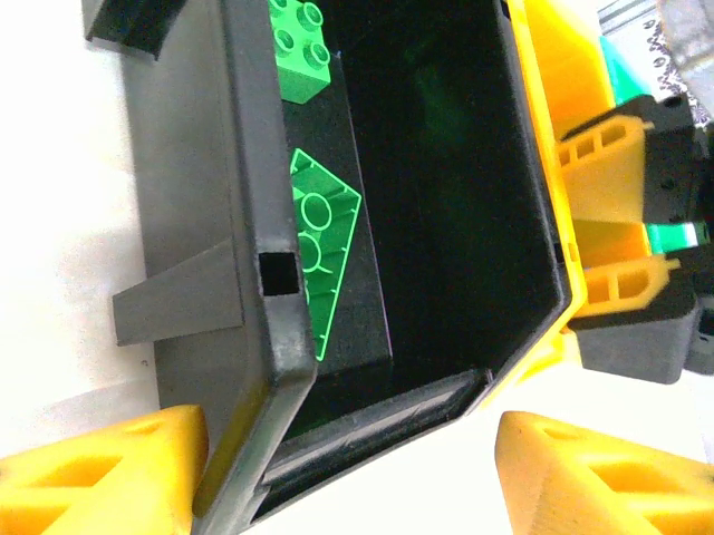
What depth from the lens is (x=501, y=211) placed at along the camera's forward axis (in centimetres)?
16.0

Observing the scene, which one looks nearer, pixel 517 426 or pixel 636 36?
pixel 517 426

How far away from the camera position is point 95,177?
0.416ft

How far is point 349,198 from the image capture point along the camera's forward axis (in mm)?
165

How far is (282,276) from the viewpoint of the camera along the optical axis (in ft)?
0.225

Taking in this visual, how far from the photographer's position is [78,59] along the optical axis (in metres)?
0.129

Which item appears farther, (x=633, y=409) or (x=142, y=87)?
(x=633, y=409)

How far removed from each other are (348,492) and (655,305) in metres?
0.126

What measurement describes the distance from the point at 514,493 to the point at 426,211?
0.121m

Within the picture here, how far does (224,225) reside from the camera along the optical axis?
0.086m

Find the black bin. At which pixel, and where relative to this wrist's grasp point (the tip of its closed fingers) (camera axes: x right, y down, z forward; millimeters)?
[446,201], offset (38, -63, 84)

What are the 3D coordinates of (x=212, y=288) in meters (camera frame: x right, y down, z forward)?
(-0.024, 0.003, 0.076)

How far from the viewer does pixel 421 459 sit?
199 millimetres

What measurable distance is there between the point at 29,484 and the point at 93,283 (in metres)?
0.070

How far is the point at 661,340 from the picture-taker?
14.4 centimetres

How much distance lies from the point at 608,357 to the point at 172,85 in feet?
0.556

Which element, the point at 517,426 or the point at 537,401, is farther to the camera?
the point at 537,401

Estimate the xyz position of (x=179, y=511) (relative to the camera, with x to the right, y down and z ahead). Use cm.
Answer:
(-3.1, 4.4, 8.0)
